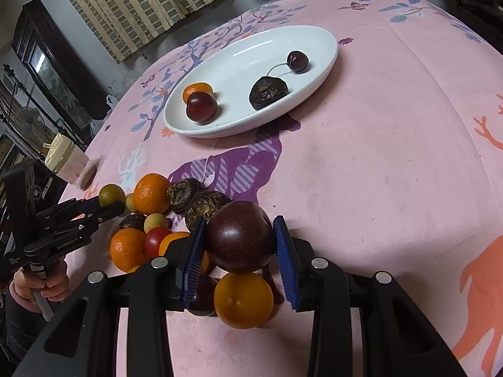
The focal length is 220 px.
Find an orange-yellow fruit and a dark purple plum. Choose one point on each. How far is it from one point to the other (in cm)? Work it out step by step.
Orange-yellow fruit: at (243, 300), depth ≈ 9.9 cm
Dark purple plum: at (239, 237), depth ≈ 10.3 cm
Offset in the image plane ≈ 3.6 cm
Depth offset = 10.3 − 9.9 = 0.4 cm
Distance = √(offset in the image plane² + depth offset²) = √(3.6² + 0.4²) = 3.6 cm
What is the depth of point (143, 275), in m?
0.07
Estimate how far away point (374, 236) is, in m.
0.11
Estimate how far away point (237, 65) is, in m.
0.34
